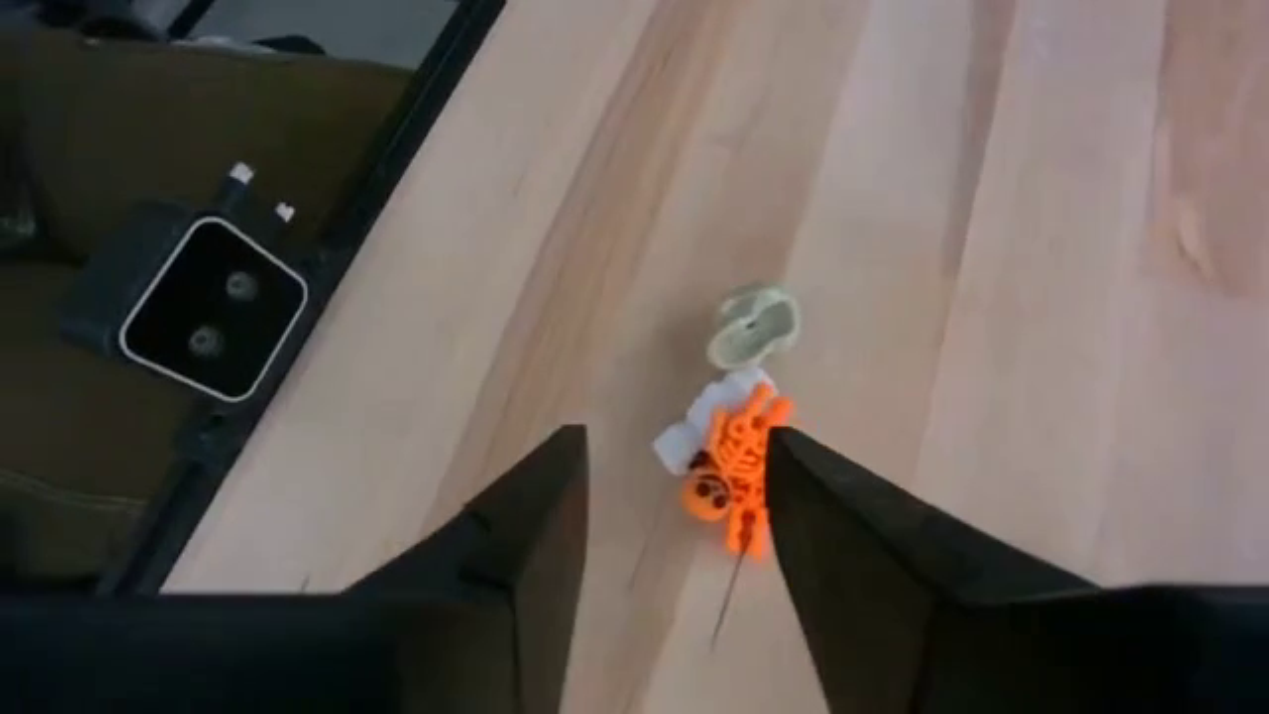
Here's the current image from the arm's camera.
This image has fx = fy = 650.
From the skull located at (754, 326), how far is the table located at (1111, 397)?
approx. 91 millimetres
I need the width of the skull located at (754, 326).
approx. 28 millimetres
